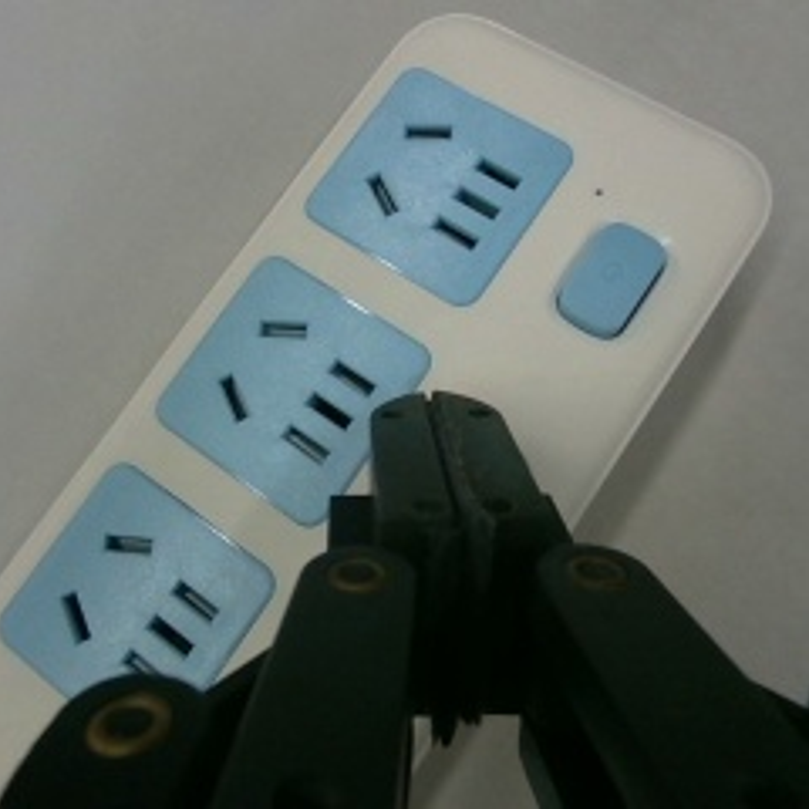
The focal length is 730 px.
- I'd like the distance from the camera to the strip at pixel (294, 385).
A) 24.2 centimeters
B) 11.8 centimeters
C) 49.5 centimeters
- B
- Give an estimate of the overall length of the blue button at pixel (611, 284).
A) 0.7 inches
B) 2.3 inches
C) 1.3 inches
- A
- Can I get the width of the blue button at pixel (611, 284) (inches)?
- 0.5 inches
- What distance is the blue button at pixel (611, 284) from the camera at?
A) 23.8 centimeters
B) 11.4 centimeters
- B
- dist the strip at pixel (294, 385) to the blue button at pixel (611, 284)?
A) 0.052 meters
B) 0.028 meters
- A
